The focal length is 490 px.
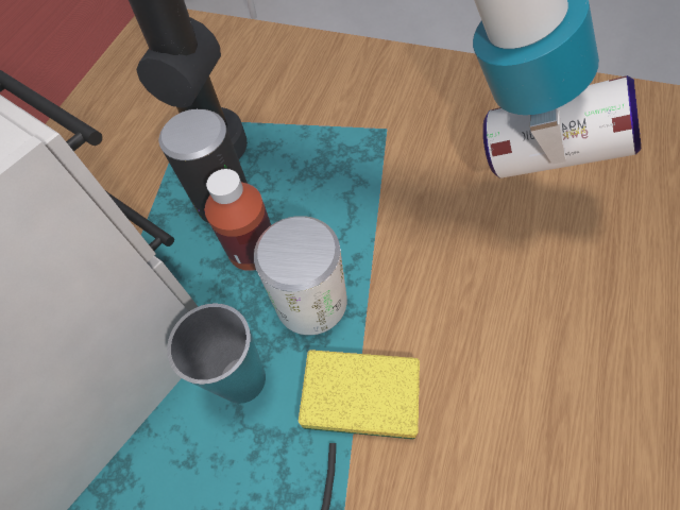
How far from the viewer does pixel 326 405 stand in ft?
1.41

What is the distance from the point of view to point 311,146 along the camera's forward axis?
613 millimetres

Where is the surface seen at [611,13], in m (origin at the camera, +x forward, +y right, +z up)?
(1.960, 1.092, 0.972)

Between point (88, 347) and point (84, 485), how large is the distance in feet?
0.55

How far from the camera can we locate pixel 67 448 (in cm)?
38.2

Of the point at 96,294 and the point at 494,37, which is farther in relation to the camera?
the point at 494,37

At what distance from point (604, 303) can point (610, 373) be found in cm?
7.1

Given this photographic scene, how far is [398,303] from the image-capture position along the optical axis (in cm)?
50.0

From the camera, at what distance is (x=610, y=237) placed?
520 millimetres

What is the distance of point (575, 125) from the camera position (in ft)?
1.33

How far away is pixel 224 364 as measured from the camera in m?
0.47

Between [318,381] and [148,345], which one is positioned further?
[318,381]

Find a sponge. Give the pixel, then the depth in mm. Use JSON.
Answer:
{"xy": [360, 394], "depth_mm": 432}

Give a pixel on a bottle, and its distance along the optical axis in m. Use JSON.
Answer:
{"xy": [236, 217], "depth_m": 0.454}

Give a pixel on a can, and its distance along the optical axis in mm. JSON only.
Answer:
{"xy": [199, 152], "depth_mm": 458}

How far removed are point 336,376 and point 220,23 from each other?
23.09 inches

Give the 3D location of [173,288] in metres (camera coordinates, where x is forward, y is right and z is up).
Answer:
(0.411, -0.140, -0.028)

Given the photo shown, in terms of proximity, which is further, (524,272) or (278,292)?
(524,272)

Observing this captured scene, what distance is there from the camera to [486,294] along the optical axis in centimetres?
49.8

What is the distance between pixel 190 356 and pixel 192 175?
0.585ft
